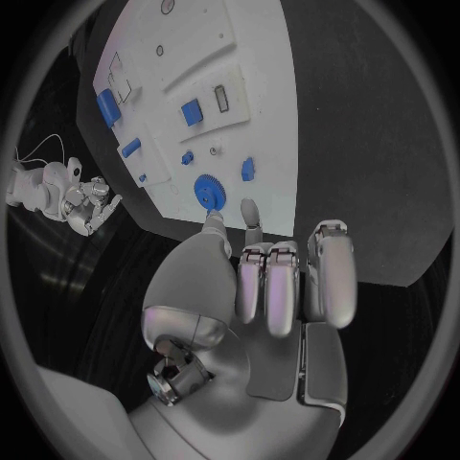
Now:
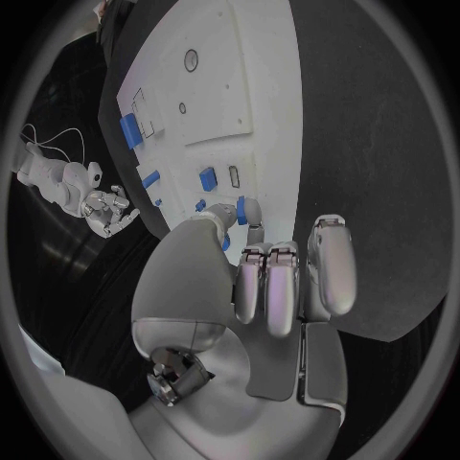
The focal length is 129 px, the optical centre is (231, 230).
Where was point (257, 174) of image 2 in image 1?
[246, 89]
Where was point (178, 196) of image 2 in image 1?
[162, 161]
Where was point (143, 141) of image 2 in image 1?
[121, 113]
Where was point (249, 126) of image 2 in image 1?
[231, 37]
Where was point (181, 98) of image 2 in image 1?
[158, 41]
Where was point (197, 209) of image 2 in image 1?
[184, 161]
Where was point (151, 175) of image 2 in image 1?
[131, 144]
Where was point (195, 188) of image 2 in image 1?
[179, 136]
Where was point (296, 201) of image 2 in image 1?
[295, 108]
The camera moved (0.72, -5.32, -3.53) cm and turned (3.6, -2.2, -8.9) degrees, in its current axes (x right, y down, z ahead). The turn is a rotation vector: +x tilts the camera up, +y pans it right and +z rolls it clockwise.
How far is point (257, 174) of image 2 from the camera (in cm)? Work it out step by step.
Match in image 1: (246, 89)
Lens distortion: too large to triangulate
Estimated depth ≈ 14.3 cm
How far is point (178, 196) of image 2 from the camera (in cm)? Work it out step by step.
Match in image 1: (162, 161)
Lens distortion: too large to triangulate
Estimated depth ≈ 26.1 cm
